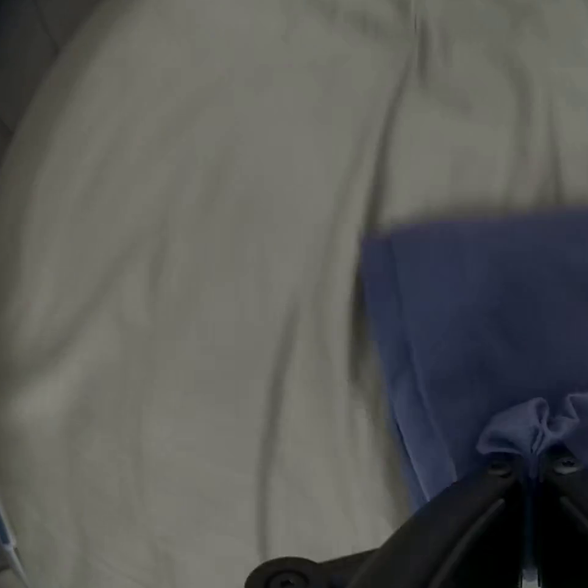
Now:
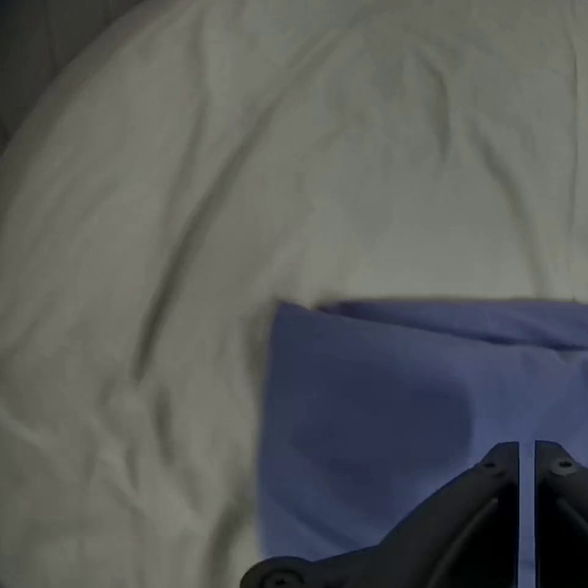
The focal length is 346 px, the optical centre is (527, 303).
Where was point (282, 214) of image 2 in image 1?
[505, 99]
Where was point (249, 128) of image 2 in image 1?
[407, 16]
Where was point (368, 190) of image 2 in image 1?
[582, 81]
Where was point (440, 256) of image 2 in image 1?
out of view
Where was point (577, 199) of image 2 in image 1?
out of view
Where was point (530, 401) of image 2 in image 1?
out of view
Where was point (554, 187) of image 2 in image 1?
out of view
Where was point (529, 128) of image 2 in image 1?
out of view
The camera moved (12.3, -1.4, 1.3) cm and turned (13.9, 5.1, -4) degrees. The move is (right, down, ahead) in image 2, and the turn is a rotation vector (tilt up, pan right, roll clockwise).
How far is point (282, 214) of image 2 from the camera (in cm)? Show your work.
In image 1: (505, 99)
Lens distortion: too large to triangulate
Depth by eye ≈ 16.6 cm
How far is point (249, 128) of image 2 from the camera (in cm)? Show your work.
In image 1: (407, 16)
Lens distortion: too large to triangulate
Depth by eye ≈ 17.7 cm
